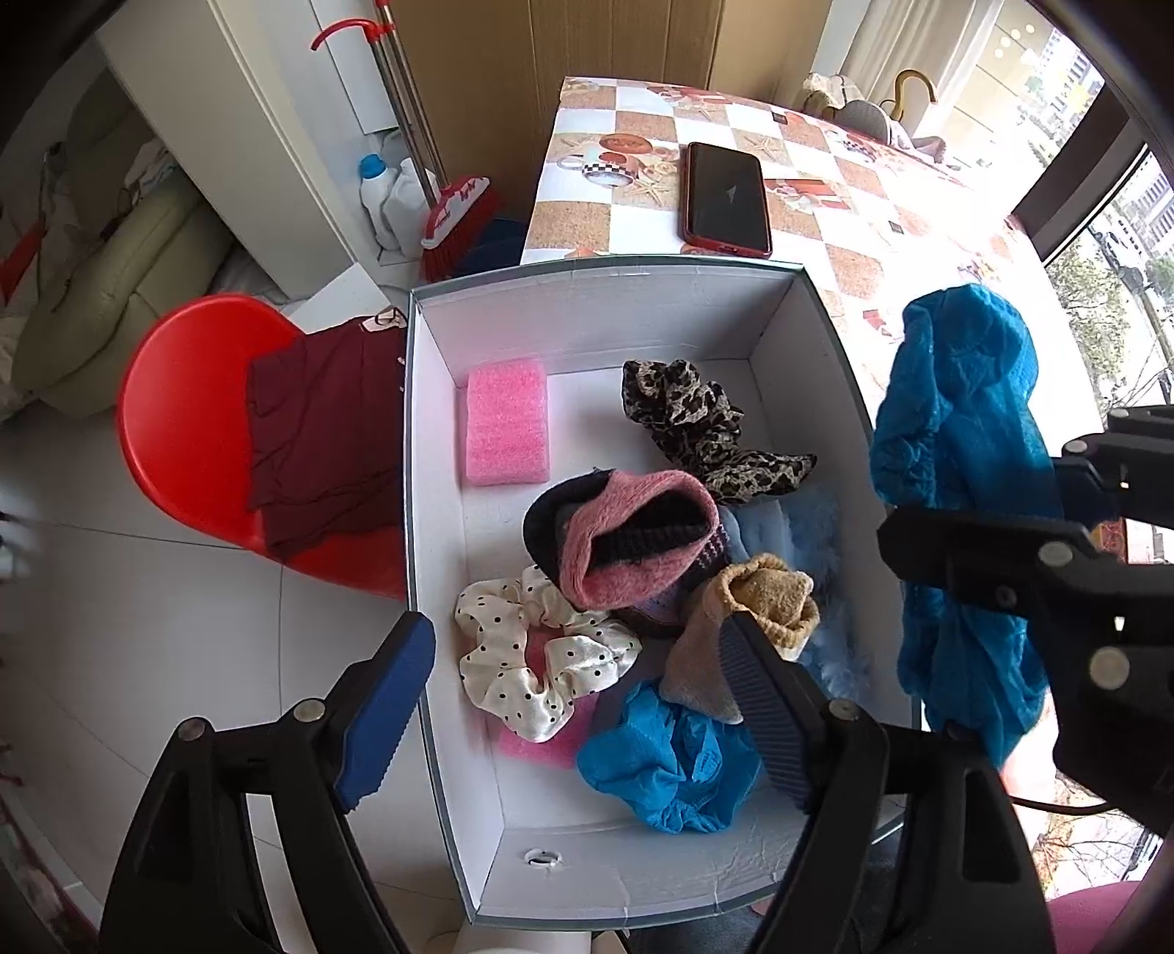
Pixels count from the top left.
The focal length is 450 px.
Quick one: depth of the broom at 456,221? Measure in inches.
30.3 in, roughly.
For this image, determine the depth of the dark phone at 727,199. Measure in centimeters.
About 31.7 cm.
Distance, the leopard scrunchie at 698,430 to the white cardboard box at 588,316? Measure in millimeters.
86 mm
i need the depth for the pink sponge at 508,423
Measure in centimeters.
That's 25.4 cm.
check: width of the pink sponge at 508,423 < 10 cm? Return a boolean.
true
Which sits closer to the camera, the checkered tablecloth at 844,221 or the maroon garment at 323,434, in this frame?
Going with the checkered tablecloth.
